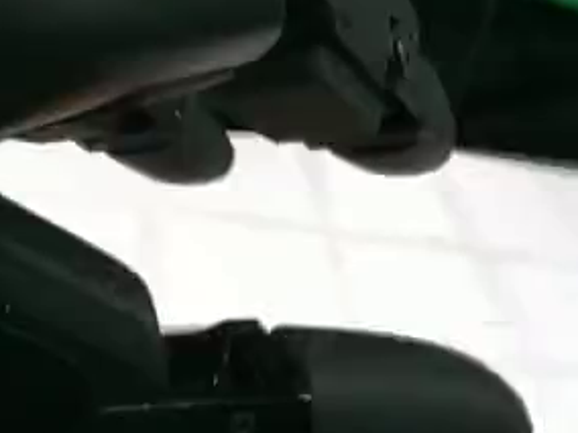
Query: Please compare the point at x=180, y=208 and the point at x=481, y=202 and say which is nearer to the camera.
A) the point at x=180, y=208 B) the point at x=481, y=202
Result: A) the point at x=180, y=208
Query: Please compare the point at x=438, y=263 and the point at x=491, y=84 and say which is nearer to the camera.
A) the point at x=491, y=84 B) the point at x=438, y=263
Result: B) the point at x=438, y=263
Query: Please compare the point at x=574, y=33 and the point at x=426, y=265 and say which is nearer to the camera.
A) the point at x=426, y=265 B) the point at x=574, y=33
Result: A) the point at x=426, y=265
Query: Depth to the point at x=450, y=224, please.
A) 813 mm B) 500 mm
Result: B) 500 mm
